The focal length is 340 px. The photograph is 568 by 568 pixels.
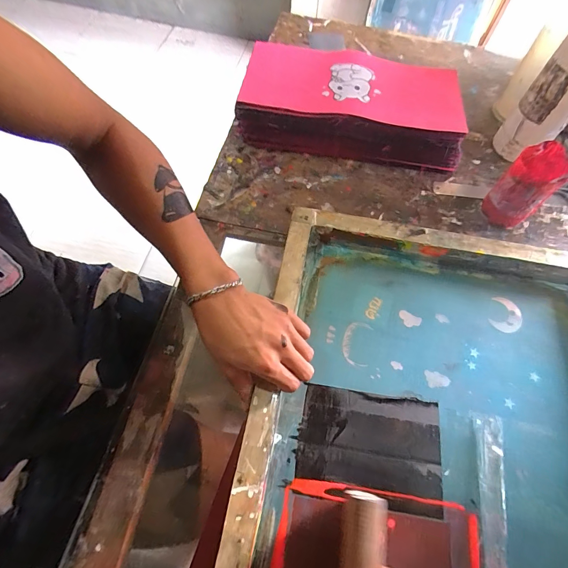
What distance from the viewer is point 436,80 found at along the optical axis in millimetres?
509

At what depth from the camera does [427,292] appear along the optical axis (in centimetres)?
45.2

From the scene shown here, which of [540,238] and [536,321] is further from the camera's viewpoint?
[540,238]

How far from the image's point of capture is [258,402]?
357 millimetres

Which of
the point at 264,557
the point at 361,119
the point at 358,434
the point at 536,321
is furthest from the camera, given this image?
the point at 361,119

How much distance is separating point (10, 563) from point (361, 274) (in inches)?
20.05

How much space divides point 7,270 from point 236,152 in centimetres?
37.3

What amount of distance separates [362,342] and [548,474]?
242 millimetres

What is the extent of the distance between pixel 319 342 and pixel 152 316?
0.229 meters

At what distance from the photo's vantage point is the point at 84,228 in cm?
78.9

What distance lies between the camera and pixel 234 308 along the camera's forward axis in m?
0.327

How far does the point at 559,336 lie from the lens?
1.398 feet

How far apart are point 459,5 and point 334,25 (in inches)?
25.86

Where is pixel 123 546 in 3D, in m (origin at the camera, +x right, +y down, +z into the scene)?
(-0.149, 0.247, 0.343)

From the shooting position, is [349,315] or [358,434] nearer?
[358,434]

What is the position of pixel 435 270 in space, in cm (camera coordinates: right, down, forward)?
(21.9, -2.0, 46.5)

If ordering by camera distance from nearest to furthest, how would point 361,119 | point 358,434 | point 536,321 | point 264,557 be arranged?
point 264,557 → point 358,434 → point 536,321 → point 361,119

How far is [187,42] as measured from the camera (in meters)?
1.691

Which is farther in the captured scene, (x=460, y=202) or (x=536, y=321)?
(x=460, y=202)

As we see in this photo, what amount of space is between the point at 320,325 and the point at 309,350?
0.079 metres

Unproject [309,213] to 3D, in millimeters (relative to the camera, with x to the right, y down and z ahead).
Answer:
(38, -98, 458)

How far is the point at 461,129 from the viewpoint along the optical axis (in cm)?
47.0

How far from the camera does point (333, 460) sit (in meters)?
0.369
